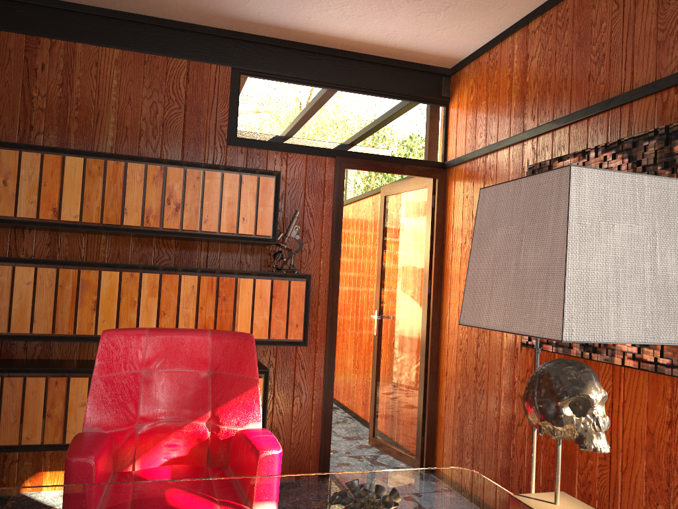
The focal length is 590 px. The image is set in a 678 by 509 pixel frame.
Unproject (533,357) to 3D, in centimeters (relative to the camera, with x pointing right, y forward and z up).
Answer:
(92, 279, -49)

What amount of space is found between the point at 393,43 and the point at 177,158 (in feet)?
4.65

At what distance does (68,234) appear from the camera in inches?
122

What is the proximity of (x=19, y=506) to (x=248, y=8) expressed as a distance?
2582 mm

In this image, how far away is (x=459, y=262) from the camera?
3.53 metres

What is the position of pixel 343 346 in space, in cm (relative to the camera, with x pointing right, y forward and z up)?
(5, 556, -87)

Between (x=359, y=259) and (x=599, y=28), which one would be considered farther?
(x=359, y=259)

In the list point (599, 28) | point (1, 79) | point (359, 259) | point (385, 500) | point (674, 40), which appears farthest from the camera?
point (359, 259)

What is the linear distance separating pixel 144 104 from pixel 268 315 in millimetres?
1356

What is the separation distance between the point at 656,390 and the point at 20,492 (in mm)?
2019

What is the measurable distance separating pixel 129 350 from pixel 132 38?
1.92 m

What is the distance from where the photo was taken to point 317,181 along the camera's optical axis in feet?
11.5

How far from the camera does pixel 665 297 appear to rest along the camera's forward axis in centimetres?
95

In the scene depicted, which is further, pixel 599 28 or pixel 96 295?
pixel 96 295

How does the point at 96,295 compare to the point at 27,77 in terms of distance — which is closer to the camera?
the point at 96,295

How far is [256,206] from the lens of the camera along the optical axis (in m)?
3.11

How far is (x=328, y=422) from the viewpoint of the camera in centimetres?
348

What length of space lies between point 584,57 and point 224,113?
191 centimetres

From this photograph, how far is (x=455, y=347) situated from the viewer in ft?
11.5

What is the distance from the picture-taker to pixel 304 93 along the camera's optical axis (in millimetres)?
3535

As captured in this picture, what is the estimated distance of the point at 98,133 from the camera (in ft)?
10.4

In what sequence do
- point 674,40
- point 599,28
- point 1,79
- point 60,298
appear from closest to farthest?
point 674,40
point 599,28
point 60,298
point 1,79

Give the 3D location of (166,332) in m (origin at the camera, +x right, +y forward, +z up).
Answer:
(-0.66, 2.23, -0.30)
